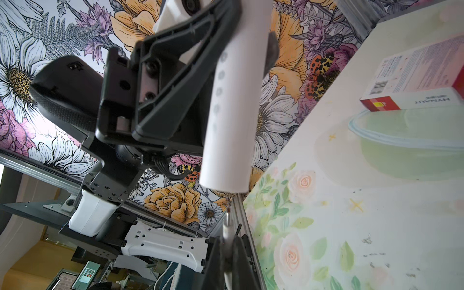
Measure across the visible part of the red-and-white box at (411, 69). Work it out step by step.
Actual size ≈ 10.7 cm
Edges: (410, 49), (415, 108)
Size in pixels = √((415 - 410)² + (108 - 49)²) = 59 px
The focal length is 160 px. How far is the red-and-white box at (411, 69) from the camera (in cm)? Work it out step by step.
Distance = focal length × actual size / size in pixels = 160 × 10.7 / 59 = 29.0 cm
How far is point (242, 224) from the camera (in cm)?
57.2
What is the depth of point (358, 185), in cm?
32.0
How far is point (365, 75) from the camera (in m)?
0.437
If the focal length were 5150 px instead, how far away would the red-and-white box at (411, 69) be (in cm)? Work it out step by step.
Distance = focal length × actual size / size in pixels = 5150 × 10.7 / 59 = 934.0 cm
